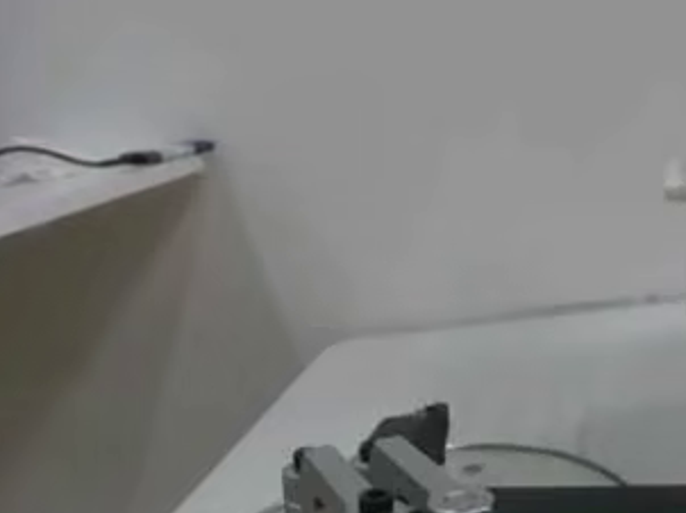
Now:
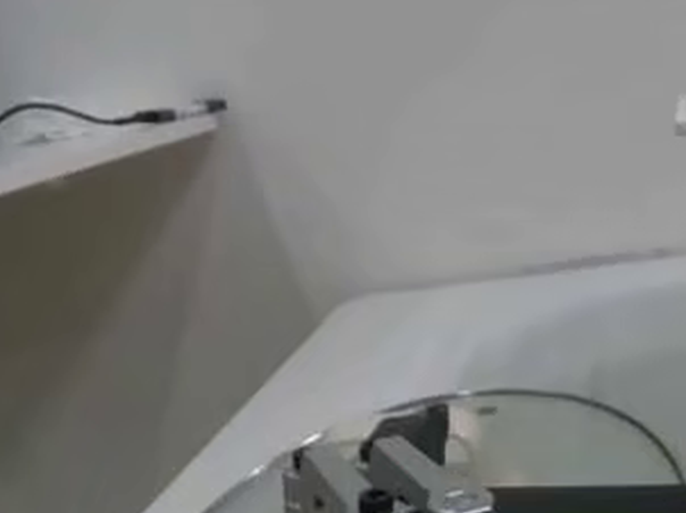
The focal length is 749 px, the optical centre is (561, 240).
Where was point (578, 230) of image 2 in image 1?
[566, 274]
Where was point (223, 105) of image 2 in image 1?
[211, 146]
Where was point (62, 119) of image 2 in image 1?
[46, 161]
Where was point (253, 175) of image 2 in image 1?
[240, 217]
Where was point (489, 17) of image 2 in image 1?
[479, 62]
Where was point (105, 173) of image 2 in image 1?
[90, 213]
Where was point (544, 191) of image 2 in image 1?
[532, 236]
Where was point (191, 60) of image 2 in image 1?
[180, 101]
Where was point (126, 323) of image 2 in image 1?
[107, 364]
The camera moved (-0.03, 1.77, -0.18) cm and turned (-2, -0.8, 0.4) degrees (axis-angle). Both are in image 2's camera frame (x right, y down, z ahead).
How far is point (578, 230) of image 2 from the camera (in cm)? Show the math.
In image 1: (566, 274)
Lens distortion: small
Corrected for the turn = (566, 274) rotated by (2, 0.8, -0.4) degrees = (577, 248)
Shift in y = 248 - 230 = 18 px
Pixels from centre = 248 - 240 = 8 px
Depth = (focal length * move down - pixels from centre * move ahead) / shift = (749 * 1.77 - 8 * (-0.18)) / 18 = (1325.73 - (-1.44)) / 18 = 1327.17 / 18 = 73.7 cm
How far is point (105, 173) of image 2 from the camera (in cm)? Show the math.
In image 1: (90, 213)
Lens distortion: small
Corrected for the turn = (90, 213) rotated by (2, 0.8, -0.4) degrees = (103, 190)
Shift in y = 190 - 173 = 17 px
Pixels from centre = 190 - 240 = -50 px
Depth = (focal length * move down - pixels from centre * move ahead) / shift = (749 * 1.77 - (-50) * (-0.18)) / 17 = (1325.73 - 9) / 17 = 1316.73 / 17 = 77.5 cm
